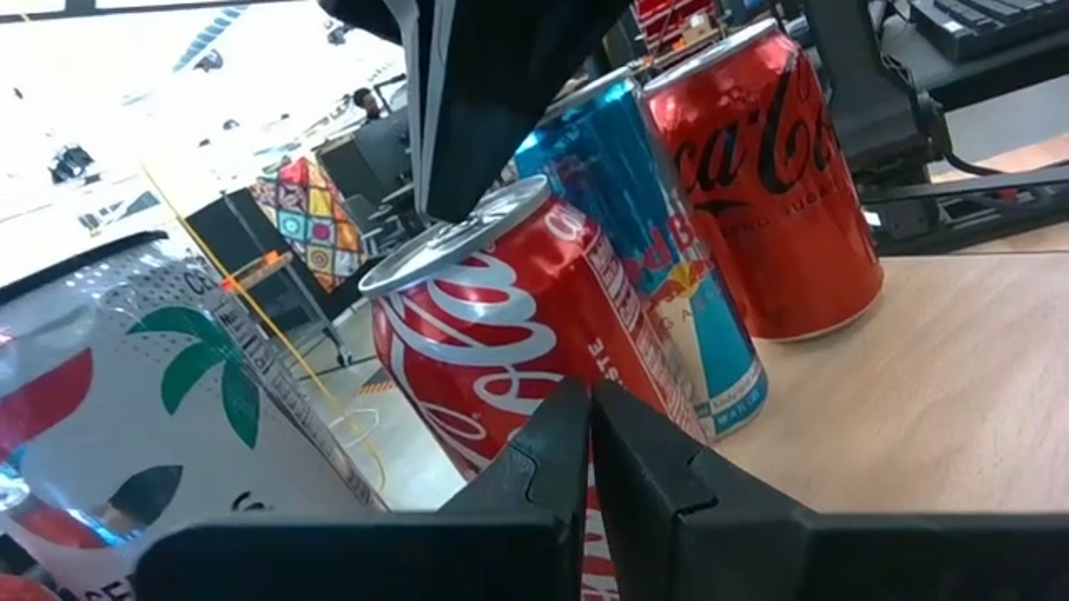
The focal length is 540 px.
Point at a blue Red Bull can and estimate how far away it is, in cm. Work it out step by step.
Location: (670, 251)
Opposite edges: (568, 104), (713, 436)
Apparent size = sqrt((713 - 568)^2 + (436 - 104)^2) = 362 px
Physical size ≈ 12.8 cm
Distance = focal length * physical size / apparent size = 540 * 12.8 / 362 = 19.1 cm
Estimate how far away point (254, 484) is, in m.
0.11
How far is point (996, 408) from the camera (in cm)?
16.0
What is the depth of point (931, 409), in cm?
17.1
